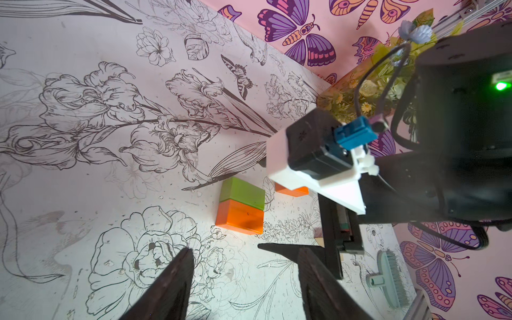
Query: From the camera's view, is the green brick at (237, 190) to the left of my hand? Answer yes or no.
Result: yes
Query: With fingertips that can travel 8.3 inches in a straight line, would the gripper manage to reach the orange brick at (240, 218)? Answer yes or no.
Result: yes
